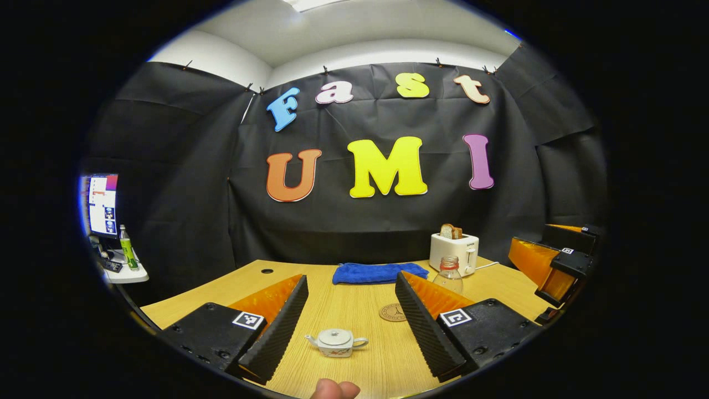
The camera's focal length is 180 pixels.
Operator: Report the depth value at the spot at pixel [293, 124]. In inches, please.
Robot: Its depth is about 34.9 inches.
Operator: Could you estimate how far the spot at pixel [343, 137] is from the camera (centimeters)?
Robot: 81.0 centimeters.
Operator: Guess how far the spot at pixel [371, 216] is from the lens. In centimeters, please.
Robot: I'd estimate 73.9 centimeters.
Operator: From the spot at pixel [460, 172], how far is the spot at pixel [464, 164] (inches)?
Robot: That's roughly 1.9 inches.
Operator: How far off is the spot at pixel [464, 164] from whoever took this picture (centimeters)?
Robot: It's roughly 66.7 centimeters from the lens.
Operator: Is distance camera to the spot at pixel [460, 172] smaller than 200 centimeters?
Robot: yes
